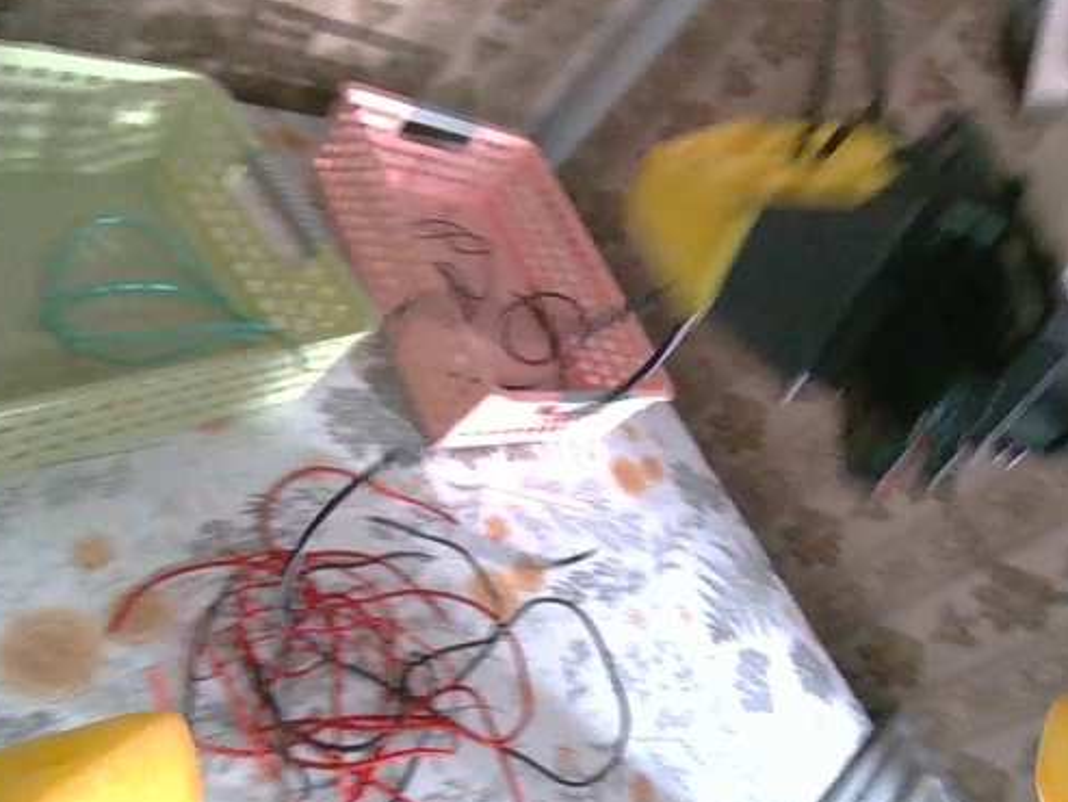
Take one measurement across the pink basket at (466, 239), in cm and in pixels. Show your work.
Physical size ~ 29.7 cm
Opposite edges: (405, 100), (558, 430)
Size in pixels = sqrt((558 - 405)**2 + (430 - 100)**2) = 364 px
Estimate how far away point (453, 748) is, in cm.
48.2
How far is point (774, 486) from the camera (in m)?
0.887
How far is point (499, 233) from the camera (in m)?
0.804
